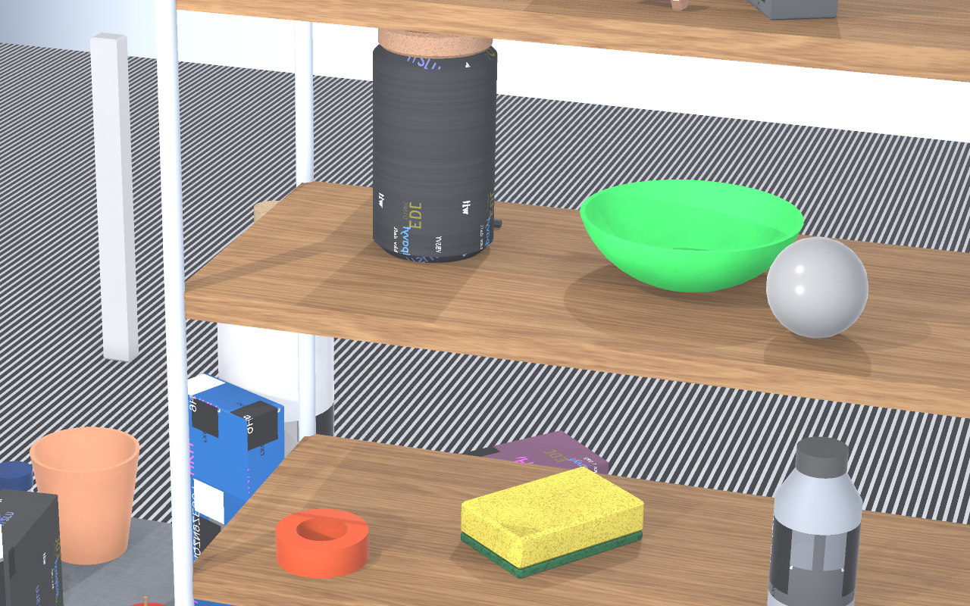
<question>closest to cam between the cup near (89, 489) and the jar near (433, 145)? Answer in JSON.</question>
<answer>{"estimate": "jar"}</answer>
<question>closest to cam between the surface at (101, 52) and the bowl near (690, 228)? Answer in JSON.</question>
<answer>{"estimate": "bowl near (690, 228)"}</answer>
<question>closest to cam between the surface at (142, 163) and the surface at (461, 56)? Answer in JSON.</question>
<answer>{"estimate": "surface at (461, 56)"}</answer>
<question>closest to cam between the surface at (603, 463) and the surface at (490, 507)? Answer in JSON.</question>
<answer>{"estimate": "surface at (490, 507)"}</answer>
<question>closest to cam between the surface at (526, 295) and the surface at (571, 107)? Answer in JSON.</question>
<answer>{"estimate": "surface at (526, 295)"}</answer>
